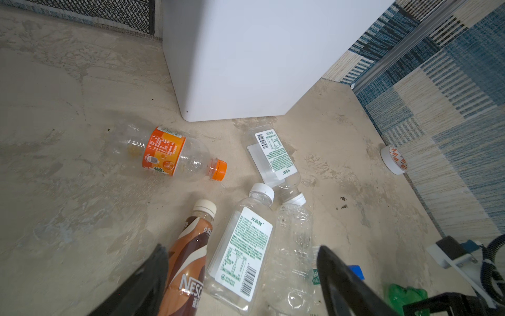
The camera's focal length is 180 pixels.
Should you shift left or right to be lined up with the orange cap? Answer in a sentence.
Relative to the end effector, the orange cap falls on the left.
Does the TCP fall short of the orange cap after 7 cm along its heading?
yes
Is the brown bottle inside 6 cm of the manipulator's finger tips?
no
